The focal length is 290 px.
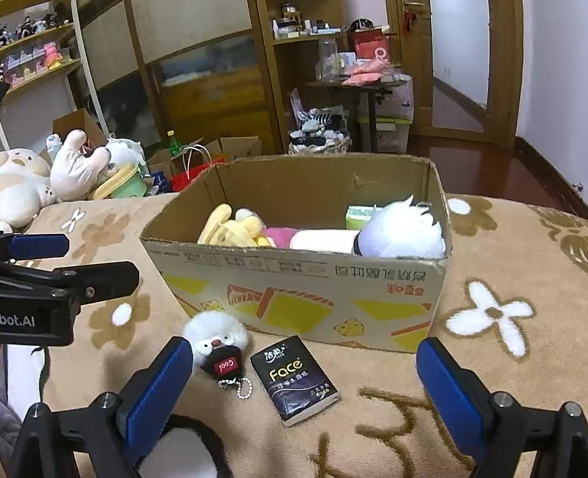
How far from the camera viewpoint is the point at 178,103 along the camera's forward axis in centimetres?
139.5

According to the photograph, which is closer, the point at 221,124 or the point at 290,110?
the point at 290,110

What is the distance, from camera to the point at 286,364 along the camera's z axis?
0.680ft

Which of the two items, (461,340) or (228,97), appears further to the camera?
(228,97)

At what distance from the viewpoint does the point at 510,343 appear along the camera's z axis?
0.187 metres

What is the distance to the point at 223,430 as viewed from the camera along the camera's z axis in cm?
18.8

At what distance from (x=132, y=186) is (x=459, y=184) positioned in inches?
56.83

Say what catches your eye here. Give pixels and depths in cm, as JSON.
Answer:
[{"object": "white fluffy keychain plush", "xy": [215, 341], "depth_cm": 22.2}, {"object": "white-haired doll", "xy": [401, 232], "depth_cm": 17.4}, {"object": "yellow plush", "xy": [227, 229], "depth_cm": 25.4}, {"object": "wooden cabinet", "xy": [195, 59], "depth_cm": 122.4}, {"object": "cardboard box", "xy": [306, 298], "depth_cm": 20.3}]

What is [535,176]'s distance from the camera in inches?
49.42

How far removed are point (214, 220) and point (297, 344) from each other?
134 mm

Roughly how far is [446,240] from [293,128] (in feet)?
4.282

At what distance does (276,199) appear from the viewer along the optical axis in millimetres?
329

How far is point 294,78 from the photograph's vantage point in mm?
1296

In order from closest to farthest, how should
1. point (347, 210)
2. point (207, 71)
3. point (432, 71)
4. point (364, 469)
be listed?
1. point (364, 469)
2. point (347, 210)
3. point (207, 71)
4. point (432, 71)

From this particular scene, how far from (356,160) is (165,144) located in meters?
1.557

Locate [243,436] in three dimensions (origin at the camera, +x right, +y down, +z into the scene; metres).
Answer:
(-0.041, 0.153, 0.182)

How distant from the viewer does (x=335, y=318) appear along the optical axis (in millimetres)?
210

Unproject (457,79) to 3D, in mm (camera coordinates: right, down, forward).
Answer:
(1053, -1077, 1440)
